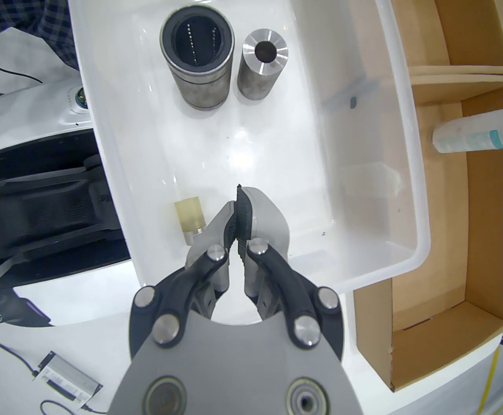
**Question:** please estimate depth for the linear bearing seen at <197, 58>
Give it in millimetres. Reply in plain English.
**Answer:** Approximately 160 millimeters.

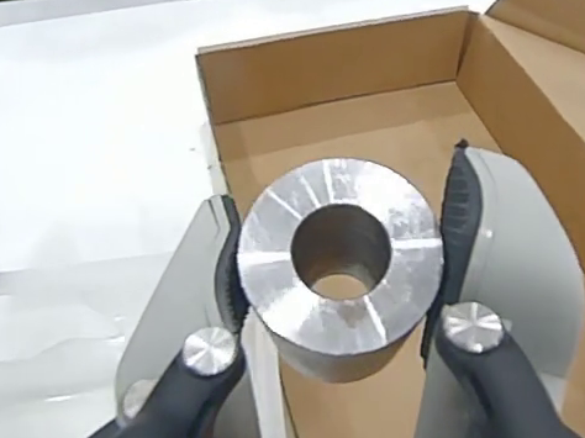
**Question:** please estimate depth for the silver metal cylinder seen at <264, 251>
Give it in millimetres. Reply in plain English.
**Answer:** Approximately 109 millimeters.

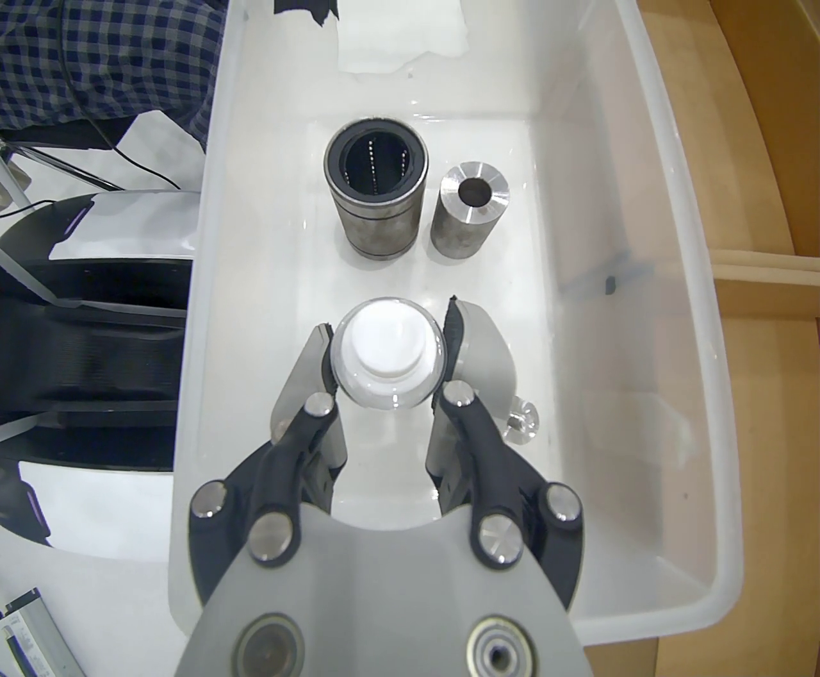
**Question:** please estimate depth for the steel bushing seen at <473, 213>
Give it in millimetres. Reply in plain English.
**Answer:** Approximately 164 millimeters.

